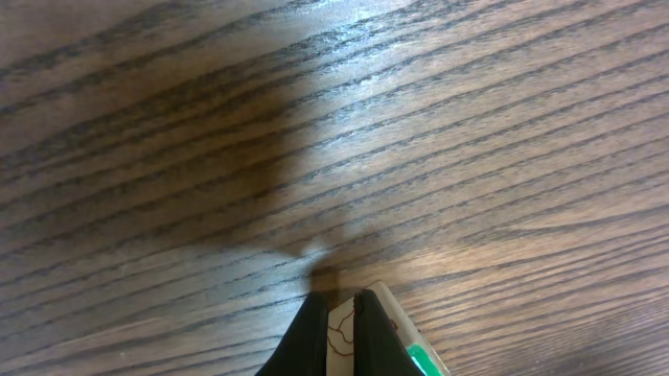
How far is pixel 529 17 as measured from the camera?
0.323ft

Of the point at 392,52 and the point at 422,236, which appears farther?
the point at 422,236

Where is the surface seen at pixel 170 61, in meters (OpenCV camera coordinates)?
(-0.041, -0.032, 0.084)

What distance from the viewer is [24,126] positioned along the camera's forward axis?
83 mm

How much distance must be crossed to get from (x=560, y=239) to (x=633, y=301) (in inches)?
2.31

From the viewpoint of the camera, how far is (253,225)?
103 mm

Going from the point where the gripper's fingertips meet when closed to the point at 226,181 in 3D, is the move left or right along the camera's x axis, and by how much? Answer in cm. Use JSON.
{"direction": "left", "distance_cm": 3.0}

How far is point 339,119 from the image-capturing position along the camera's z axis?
0.097 m

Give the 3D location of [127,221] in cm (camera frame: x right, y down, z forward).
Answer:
(-5.9, 0.9, 9.5)

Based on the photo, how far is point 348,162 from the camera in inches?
4.02

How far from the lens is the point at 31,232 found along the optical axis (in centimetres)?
9.1

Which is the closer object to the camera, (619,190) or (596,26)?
(596,26)

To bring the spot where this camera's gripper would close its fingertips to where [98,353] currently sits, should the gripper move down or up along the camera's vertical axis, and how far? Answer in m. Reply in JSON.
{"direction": "down", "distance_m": 0.019}

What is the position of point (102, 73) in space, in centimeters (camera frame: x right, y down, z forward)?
(-5.7, -2.8, 8.2)

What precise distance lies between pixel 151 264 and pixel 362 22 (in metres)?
0.092

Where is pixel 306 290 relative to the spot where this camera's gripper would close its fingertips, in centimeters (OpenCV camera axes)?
(-0.9, 0.1, 1.9)

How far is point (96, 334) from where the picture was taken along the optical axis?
0.104 meters

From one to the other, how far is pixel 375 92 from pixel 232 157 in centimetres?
4.4

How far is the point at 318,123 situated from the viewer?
9.7cm

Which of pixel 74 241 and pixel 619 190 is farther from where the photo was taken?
pixel 619 190

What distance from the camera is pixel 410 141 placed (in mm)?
104

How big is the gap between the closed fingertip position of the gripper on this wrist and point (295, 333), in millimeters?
28

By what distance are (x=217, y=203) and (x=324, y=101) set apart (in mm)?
42

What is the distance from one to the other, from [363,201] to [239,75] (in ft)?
0.167

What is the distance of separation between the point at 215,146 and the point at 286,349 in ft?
0.185
